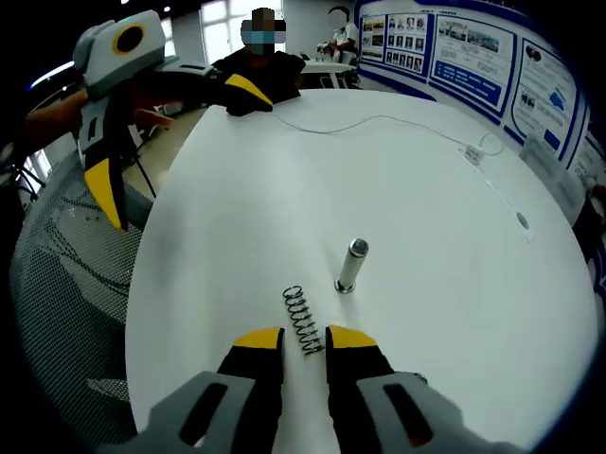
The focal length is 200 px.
Guess how far the spring @ (301, 317) is from the lens. Round it. Reply in plain English.

The range from the camera to the spring @ (301, 317) is 6 inches.

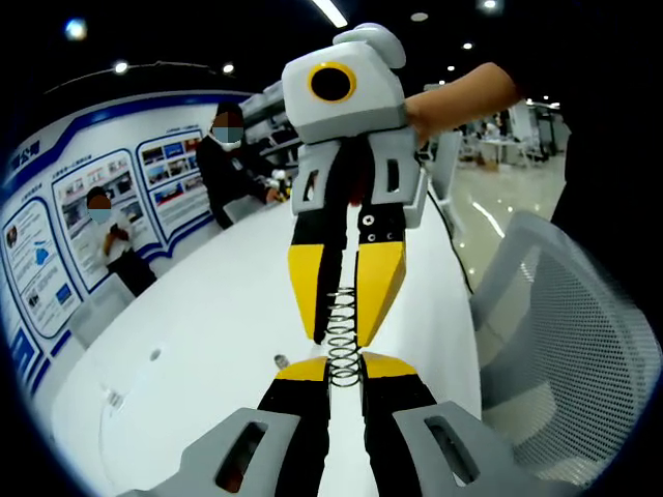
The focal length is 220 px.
Guess how far the spot at pixel (361, 270) is from the lens. Round it. Reply in plain English.

The range from the camera to the spot at pixel (361, 270) is 4 inches.

